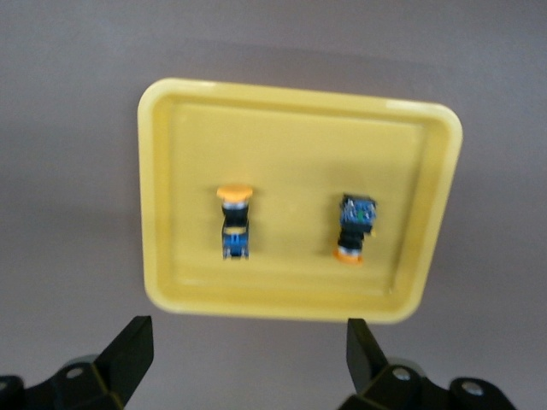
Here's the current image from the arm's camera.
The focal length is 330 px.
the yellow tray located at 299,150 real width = 13.0 in
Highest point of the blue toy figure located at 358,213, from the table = 1.1 in
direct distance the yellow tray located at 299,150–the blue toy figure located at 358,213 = 3.8 in
